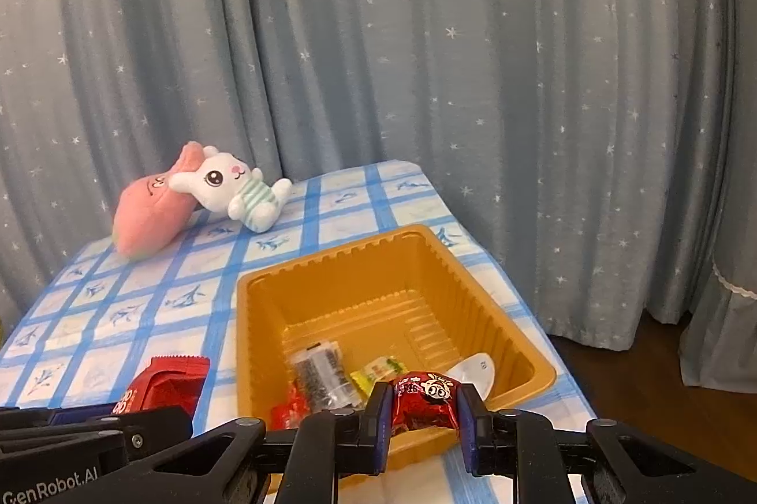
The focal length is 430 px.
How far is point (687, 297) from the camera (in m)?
1.312
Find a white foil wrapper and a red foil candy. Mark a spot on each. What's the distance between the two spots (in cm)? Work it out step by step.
White foil wrapper: at (474, 368), depth ≈ 26.4 cm
Red foil candy: at (425, 399), depth ≈ 13.2 cm
Gap across the image ≈ 3.4 cm
Depth gap = 26.4 - 13.2 = 13.2 cm
Total distance = √(gap across the image² + depth gap²) = √(3.4² + 13.2²) = 13.6 cm
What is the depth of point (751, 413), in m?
1.029
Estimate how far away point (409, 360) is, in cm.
38.9
